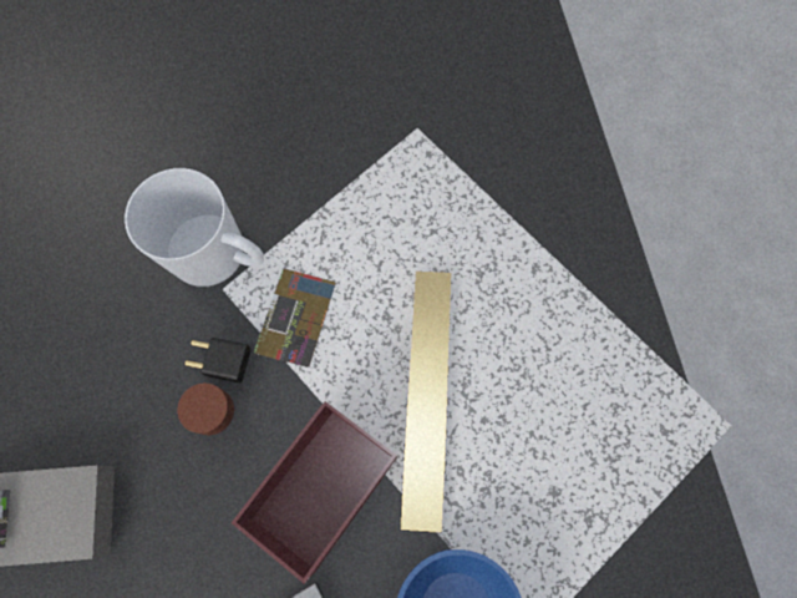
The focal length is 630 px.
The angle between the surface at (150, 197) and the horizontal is 87 degrees.
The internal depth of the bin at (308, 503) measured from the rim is 5.6 centimeters.
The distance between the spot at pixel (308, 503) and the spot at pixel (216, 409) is 11.4 centimeters.
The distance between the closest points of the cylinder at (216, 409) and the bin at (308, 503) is 6.6 centimeters.
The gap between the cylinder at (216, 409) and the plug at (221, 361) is 0.7 centimeters.
